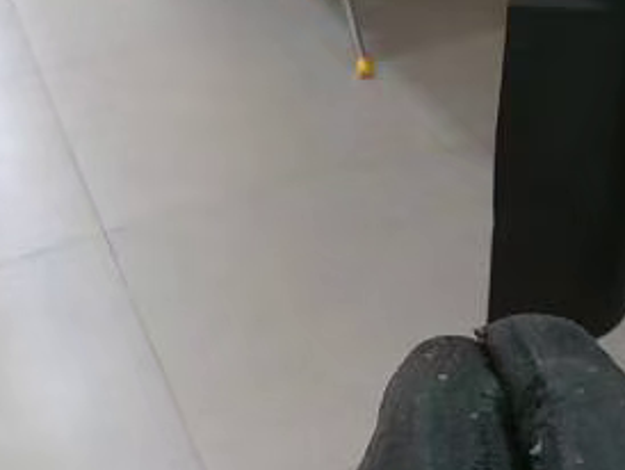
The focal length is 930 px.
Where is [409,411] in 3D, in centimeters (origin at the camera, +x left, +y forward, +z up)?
(-0.8, 7.7, -1.5)

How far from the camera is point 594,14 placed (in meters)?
0.67

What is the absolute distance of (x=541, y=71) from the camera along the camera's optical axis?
0.71 metres

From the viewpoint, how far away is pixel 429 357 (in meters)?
0.09

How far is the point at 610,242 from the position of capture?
0.82 m

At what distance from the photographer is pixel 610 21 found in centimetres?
66.6

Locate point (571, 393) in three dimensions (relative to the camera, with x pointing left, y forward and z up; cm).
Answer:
(-2.2, 7.6, -1.3)

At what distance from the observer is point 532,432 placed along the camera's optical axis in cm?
7.3

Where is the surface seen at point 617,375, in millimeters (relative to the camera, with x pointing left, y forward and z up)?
(-27, 81, -13)

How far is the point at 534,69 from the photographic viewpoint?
710 mm

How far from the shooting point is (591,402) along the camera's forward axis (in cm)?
7.5

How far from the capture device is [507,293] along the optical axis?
862 millimetres
